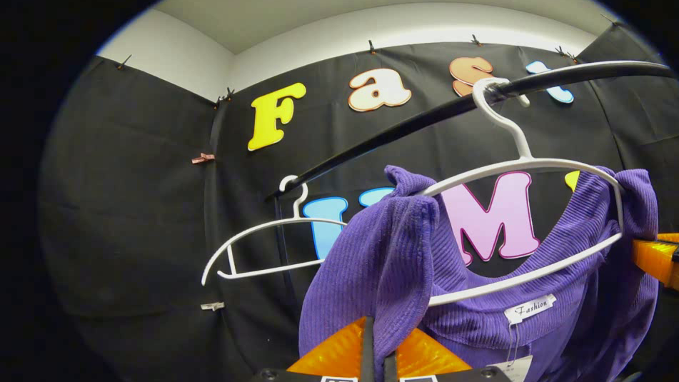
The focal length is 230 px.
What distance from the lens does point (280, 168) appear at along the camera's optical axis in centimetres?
85.1

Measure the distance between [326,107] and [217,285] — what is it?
36.82 inches

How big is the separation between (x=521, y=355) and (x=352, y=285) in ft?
0.636

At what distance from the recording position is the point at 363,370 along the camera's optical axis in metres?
0.068

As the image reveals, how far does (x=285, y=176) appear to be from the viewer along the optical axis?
840 millimetres

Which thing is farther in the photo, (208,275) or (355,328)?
(208,275)

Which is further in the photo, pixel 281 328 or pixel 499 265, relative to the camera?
pixel 281 328

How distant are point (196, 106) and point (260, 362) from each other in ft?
4.640

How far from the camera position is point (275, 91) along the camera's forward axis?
0.950 metres

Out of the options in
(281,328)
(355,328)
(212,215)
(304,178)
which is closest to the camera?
(355,328)

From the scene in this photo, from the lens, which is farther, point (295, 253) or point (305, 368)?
point (295, 253)

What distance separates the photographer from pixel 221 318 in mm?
752

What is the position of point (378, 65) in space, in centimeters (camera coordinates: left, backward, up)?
(-13.5, -82.1, 60.6)

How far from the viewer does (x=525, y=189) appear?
1.769 feet

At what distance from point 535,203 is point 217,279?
123.8 cm

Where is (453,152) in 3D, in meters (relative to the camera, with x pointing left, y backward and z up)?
(-0.359, -0.663, 0.149)

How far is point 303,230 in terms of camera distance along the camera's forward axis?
759mm

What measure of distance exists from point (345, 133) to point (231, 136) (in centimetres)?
55.8

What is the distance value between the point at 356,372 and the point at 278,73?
1.311 meters

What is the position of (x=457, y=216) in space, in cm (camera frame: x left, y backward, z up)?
(-34.2, -59.9, -8.1)

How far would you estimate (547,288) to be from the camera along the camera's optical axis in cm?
13.8

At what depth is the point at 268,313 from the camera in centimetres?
76.7

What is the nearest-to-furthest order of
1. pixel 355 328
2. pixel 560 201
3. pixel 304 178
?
pixel 355 328, pixel 304 178, pixel 560 201
